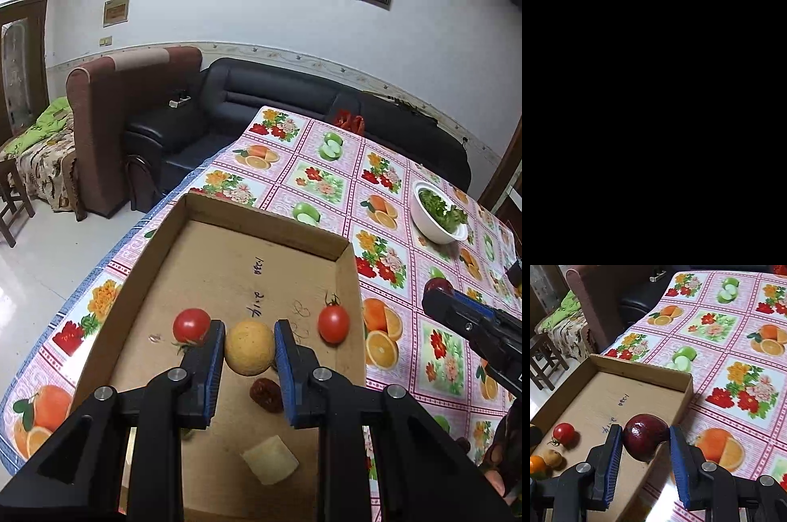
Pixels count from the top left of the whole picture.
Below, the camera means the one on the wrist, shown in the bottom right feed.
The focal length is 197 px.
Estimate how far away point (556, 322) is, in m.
1.994
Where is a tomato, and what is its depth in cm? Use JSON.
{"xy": [563, 431], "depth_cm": 25.5}
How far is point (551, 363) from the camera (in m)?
2.005
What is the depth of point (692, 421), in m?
0.246
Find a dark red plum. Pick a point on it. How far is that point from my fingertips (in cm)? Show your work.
Where the fingertips would meet: pixel (645, 434), depth ≈ 12.9 cm
Dark red plum: pixel (645, 441), depth ≈ 10.9 cm
Ahead = object depth − fingertip depth = 10.9 − 12.9 = -2.0 cm
Right of the fingertips ≈ 0.0 cm
Down from the fingertips ≈ -0.1 cm
Distance = √(ahead² + right² + down²) = √((-2.0)² + 0.0² + (-0.1)²) = 2.0 cm
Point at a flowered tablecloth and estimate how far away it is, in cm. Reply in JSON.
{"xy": [751, 339], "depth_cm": 31.2}
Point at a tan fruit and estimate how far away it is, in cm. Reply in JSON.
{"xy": [553, 457], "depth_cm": 23.3}
